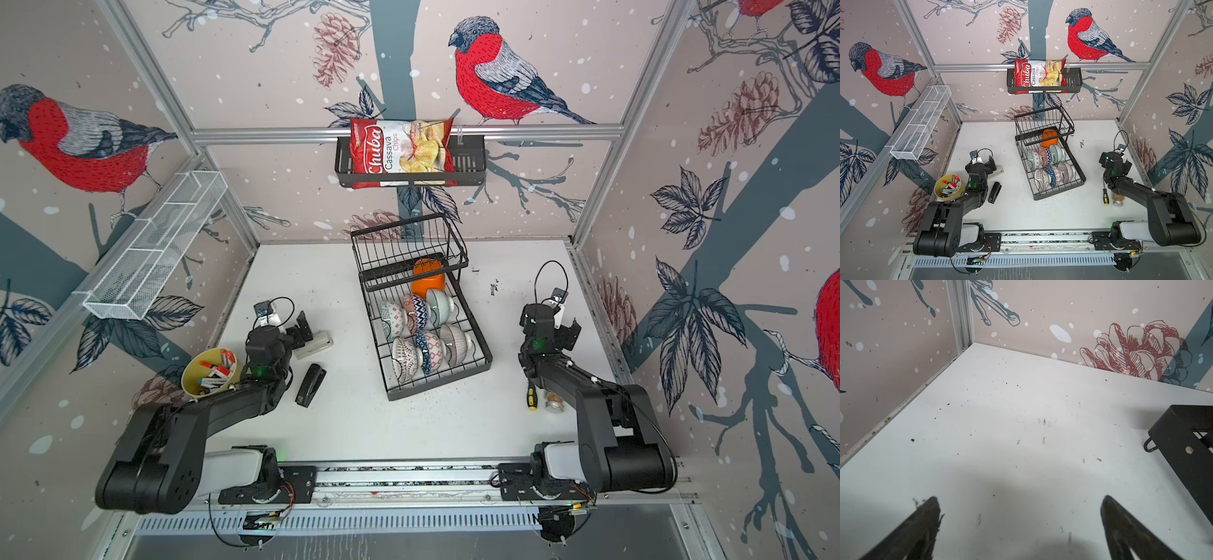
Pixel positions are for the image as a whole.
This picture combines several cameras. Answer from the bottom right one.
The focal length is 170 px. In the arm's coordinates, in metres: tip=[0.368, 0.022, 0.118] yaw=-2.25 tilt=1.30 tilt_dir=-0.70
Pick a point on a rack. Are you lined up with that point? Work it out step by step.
Rack: at (1193, 447)
Spot straight below the gripper: (1009, 547)
Error right in the image ≈ 0.202 m
Error up in the image ≈ 0.073 m
Image right, in the arm's axes = (cos(yaw), sin(yaw)) = (cos(-2.25), sin(-2.25)) = (-0.628, -0.778)
Image up, in the arm's axes = (-sin(yaw), cos(yaw)) = (0.778, -0.628)
Move = error right * image right + error up * image up = 0.202 * (-0.628, -0.778) + 0.073 * (0.778, -0.628) = (-0.070, -0.203) m
Goal = tip + move = (0.368, 0.022) + (-0.070, -0.203) = (0.298, -0.181) m
Length of the move = sqrt((-0.070)^2 + (-0.203)^2) = 0.215 m
Lined up (within 0.02 m)? 0.215 >= 0.02, so no
